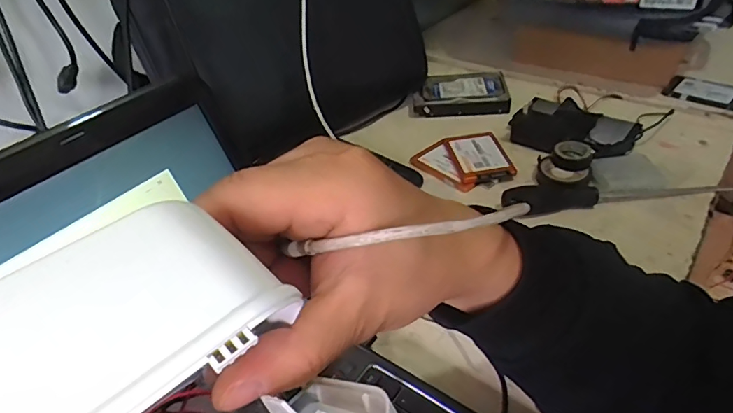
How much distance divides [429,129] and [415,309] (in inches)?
21.44

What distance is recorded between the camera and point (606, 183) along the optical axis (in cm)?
53.3

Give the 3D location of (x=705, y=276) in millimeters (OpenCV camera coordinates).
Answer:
(604, 125, 857)

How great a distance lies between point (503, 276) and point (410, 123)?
0.518 meters

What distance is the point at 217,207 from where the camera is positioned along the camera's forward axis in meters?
0.160

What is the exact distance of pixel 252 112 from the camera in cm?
60.7

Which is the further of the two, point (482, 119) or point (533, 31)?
point (533, 31)

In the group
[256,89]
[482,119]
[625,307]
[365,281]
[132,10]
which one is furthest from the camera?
[482,119]

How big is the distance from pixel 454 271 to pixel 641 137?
1.577ft

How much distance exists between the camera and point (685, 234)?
1.579 feet

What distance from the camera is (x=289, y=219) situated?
164 millimetres

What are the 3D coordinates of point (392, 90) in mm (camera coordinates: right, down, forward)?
(40, -177, 734)

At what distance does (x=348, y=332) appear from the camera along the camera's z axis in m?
0.167

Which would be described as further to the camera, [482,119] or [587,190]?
[482,119]

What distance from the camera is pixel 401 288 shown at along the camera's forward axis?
0.584ft

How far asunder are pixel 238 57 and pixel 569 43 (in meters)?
0.508

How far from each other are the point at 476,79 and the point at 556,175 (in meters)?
0.232

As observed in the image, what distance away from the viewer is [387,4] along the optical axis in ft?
2.142

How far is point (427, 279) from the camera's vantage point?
185 mm

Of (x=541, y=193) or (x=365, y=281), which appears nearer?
(x=365, y=281)

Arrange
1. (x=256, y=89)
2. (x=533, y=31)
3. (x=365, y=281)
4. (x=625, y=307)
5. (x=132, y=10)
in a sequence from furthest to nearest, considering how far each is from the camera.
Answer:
(x=533, y=31) → (x=256, y=89) → (x=132, y=10) → (x=625, y=307) → (x=365, y=281)

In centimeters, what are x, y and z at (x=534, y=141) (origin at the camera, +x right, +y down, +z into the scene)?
(21.9, -8.5, 62.6)
